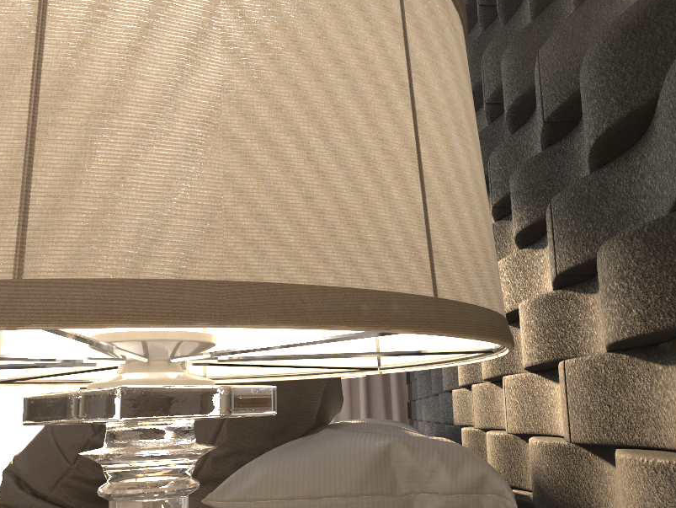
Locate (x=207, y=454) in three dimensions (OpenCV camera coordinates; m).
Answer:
(-0.25, 0.38, 1.42)

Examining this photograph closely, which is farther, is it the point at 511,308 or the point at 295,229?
the point at 511,308

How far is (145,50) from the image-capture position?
304mm

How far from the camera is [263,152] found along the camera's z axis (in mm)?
308

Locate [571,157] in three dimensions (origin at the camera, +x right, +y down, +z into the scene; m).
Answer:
(0.30, -0.13, 0.95)

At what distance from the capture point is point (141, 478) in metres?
0.45

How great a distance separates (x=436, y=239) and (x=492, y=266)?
0.08m

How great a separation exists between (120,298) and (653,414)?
57cm

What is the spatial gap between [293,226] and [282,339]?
1.37 ft

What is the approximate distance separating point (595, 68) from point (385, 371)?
359 millimetres

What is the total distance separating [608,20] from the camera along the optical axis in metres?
0.77

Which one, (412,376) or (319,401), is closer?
(319,401)

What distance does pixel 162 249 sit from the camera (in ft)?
0.93

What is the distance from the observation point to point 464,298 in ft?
1.19

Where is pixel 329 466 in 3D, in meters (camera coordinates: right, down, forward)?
(-0.01, 0.33, 1.16)

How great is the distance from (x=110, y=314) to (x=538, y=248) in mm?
940

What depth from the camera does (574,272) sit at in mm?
860

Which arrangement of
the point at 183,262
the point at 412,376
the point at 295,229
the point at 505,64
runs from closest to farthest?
the point at 183,262 < the point at 295,229 < the point at 505,64 < the point at 412,376

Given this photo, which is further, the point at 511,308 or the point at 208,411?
the point at 511,308

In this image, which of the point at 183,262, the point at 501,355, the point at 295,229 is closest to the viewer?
the point at 183,262

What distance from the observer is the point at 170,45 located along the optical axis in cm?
31

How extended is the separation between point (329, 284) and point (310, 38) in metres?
0.11

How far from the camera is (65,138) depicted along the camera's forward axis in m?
0.29
